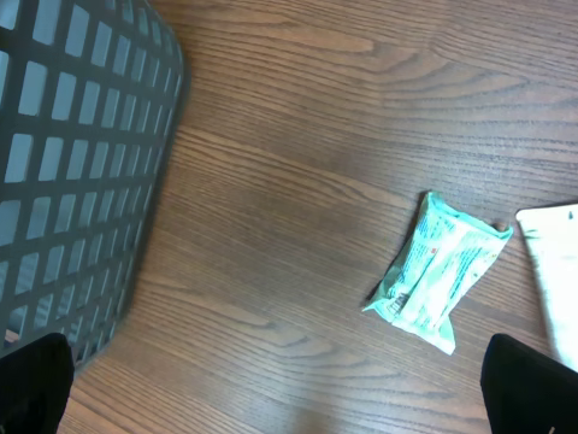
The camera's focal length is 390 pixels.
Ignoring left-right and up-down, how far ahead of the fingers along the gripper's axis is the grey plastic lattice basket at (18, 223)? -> About 0.122 meters.
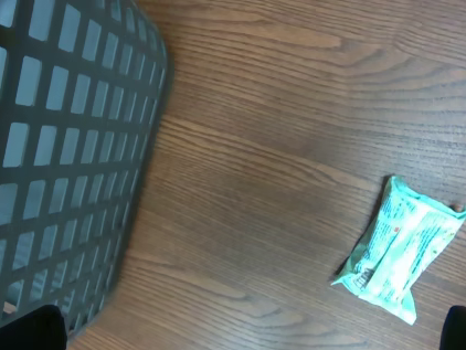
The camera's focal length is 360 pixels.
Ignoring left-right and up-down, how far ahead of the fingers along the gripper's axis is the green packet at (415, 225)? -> About 0.223 meters.
